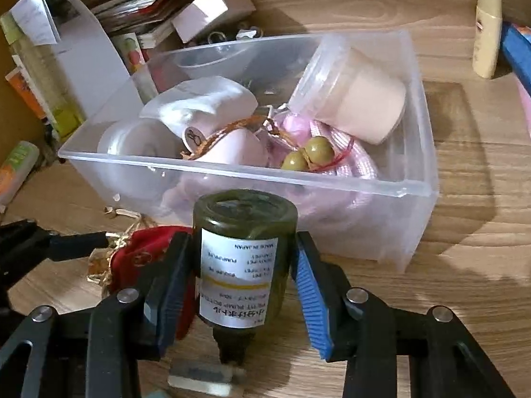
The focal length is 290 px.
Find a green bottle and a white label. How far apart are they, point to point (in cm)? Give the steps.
Green bottle: pixel (245, 230), depth ≈ 9.7 cm
White label: pixel (234, 267), depth ≈ 10.0 cm
Gap in the image plane ≈ 1.4 cm
Depth gap = 10.0 − 9.7 = 0.3 cm
Straight-line distance = √(gap in the image plane² + depth gap²) = √(1.4² + 0.3²) = 1.4 cm
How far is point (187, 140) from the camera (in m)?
0.181
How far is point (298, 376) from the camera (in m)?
0.122
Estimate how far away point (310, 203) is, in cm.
13.4
